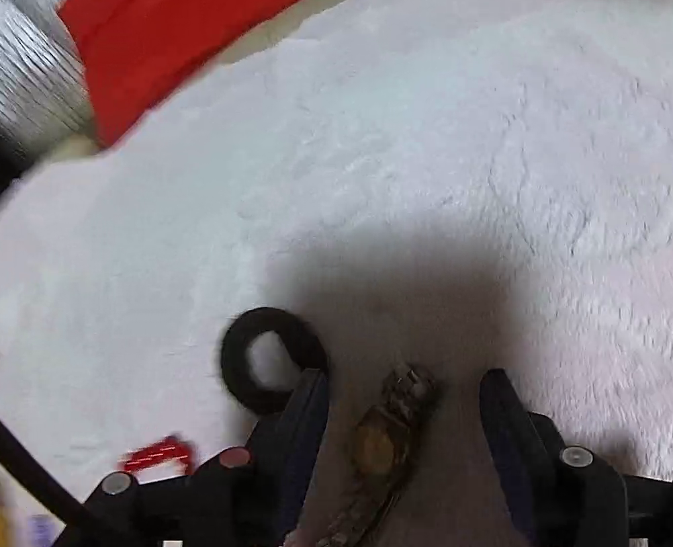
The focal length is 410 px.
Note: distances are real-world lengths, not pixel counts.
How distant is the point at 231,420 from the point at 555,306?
0.424 ft

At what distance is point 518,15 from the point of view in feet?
0.614

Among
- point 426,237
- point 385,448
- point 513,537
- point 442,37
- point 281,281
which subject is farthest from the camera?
point 442,37

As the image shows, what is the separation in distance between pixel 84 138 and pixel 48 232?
26.6 centimetres

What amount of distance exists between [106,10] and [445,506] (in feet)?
2.704

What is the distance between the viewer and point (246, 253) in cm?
20.0

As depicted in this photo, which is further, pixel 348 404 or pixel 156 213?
pixel 156 213

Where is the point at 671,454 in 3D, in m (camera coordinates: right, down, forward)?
(0.089, 0.051, 0.076)

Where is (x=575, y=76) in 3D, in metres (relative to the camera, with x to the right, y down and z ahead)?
(0.105, -0.090, 0.148)

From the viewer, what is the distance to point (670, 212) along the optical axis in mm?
104

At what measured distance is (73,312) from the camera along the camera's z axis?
29.5cm

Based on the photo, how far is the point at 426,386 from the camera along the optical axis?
123 millimetres

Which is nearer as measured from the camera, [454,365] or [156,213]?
[454,365]

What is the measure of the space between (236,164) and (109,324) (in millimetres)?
134

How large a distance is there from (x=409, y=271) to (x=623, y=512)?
0.109m

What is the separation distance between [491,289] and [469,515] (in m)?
0.073

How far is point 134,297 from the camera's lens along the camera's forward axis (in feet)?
0.788

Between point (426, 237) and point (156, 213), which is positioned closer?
point (426, 237)

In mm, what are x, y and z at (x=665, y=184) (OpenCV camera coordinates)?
(113, -32, 108)

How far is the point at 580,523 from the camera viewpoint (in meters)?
0.053

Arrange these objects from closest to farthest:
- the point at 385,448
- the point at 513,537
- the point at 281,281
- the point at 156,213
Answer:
the point at 513,537 → the point at 385,448 → the point at 281,281 → the point at 156,213

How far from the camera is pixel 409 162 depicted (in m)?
0.173

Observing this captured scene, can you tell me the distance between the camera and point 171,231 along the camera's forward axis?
25.1 centimetres
